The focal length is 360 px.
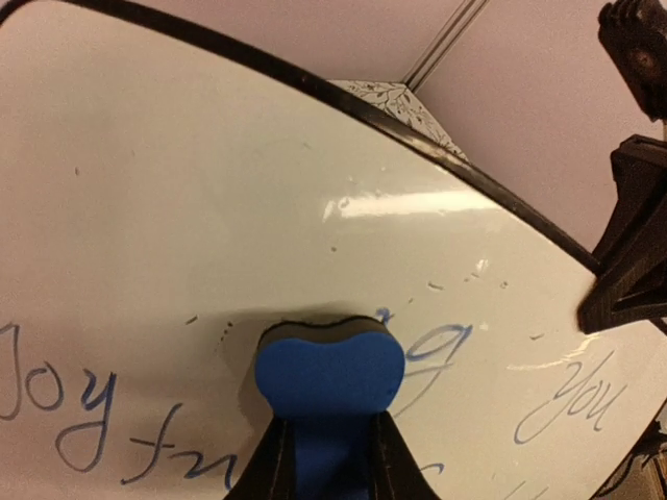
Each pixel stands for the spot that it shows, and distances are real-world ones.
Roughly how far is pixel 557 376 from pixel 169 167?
0.165 m

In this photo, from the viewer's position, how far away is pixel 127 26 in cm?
7.0

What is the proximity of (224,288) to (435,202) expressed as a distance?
6.2cm

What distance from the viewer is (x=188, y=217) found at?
0.282 feet

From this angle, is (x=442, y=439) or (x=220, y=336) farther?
(x=442, y=439)

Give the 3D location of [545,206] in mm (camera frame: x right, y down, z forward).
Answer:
(399, -72, 574)

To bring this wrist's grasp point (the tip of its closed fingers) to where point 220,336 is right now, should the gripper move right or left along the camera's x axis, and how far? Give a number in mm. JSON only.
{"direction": "left", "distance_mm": 31}

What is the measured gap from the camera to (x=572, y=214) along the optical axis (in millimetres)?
539

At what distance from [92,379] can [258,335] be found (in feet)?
0.197

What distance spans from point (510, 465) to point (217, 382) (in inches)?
5.73

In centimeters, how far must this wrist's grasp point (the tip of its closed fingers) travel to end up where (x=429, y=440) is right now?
5.3

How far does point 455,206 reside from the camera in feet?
0.320

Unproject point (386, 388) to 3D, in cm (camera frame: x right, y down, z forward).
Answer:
(1.4, 3.6, 8.5)

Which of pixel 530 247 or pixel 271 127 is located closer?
pixel 271 127

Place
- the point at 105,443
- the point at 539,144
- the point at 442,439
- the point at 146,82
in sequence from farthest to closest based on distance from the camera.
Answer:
the point at 539,144, the point at 442,439, the point at 105,443, the point at 146,82

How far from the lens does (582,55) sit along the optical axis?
1.469ft

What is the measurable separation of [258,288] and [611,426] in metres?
0.220

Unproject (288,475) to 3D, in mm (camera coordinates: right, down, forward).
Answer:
(-10, 55, 73)

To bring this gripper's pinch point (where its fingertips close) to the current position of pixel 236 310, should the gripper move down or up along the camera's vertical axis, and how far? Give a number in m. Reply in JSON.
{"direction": "up", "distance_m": 0.034}

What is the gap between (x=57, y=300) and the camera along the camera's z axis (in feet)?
0.278

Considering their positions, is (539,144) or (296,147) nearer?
(296,147)

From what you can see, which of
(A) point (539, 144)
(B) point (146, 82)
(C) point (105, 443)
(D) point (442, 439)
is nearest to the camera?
(B) point (146, 82)

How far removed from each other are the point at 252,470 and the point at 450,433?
91 mm

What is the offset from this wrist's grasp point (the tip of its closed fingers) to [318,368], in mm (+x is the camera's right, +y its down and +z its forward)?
(-3, -22, -11)

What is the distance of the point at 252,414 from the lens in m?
0.105

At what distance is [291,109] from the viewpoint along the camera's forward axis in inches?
3.28

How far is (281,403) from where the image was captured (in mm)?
83
